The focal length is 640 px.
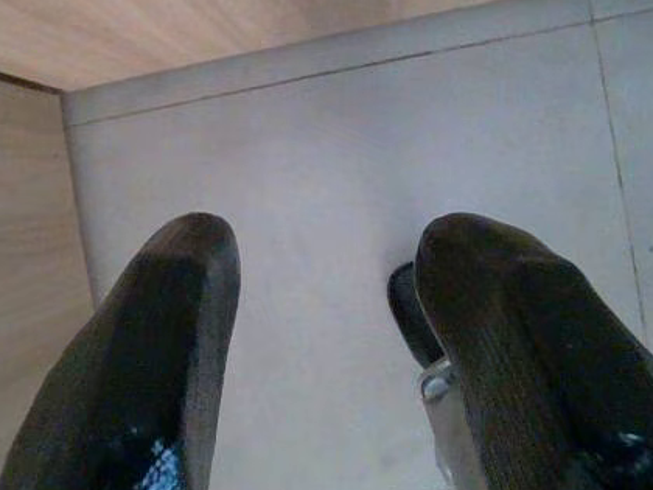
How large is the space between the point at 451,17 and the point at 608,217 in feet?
0.88

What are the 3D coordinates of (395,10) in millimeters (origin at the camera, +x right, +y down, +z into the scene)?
(66, -222, 583)

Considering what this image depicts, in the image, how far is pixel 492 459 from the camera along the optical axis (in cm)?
7.9

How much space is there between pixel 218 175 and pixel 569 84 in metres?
0.39

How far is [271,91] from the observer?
2.243 feet

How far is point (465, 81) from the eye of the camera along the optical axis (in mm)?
668

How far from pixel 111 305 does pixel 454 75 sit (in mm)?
648

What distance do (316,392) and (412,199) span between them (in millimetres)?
241

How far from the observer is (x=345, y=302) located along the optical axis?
0.70m

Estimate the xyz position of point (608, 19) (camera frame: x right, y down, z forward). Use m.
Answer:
(0.293, -0.235, 0.650)

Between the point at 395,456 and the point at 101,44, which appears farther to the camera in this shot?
the point at 395,456

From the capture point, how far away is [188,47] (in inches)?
22.95

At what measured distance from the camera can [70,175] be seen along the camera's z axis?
0.69m

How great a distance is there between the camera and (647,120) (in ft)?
2.17

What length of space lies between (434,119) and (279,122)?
169mm

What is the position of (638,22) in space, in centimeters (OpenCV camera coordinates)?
(32.2, -23.0, 64.9)

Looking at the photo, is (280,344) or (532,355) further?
(280,344)

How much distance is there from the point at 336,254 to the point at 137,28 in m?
0.32

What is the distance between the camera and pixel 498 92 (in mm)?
668

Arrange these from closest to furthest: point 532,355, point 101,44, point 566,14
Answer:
point 532,355
point 101,44
point 566,14

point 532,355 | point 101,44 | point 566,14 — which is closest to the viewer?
point 532,355

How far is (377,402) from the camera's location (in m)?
0.72
